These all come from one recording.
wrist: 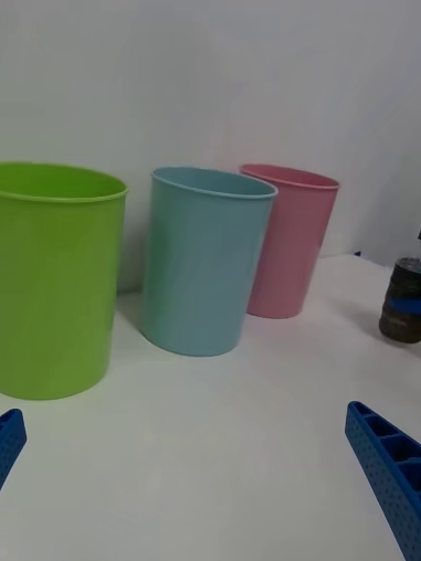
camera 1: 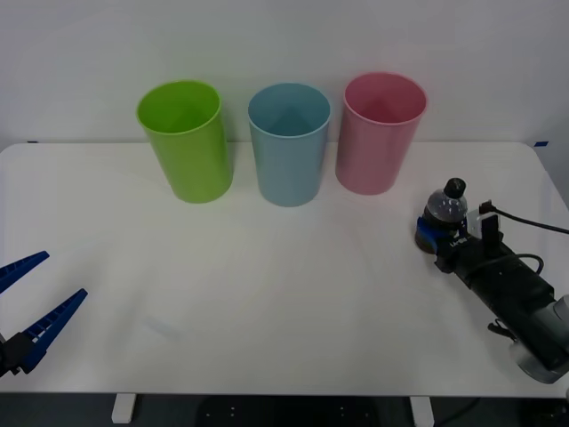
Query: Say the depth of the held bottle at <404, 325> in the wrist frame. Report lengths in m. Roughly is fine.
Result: 0.64 m
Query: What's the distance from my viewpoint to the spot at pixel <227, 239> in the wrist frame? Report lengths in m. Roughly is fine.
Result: 0.49 m
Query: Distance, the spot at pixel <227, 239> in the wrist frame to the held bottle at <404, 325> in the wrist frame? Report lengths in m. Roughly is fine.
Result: 0.33 m
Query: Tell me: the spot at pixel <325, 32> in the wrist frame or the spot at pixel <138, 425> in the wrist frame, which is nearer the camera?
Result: the spot at pixel <138, 425> in the wrist frame
